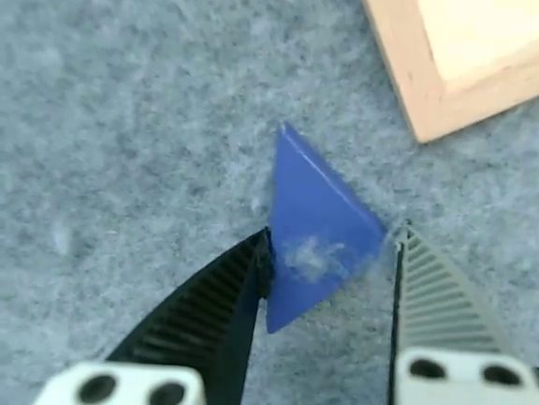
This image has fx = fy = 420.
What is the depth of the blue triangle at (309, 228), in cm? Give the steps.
Real size ≈ 3.1 cm
Endpoints: (269, 227), (384, 231)
Size in the image = √((384 − 269)² + (231 − 227)²) = 115 px
Depth = focal length × real size / size in the image = 420 × 3.1 / 115 = 11.3 cm
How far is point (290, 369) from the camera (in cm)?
14.7
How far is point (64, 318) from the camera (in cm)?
13.4
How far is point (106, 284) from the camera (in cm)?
12.8
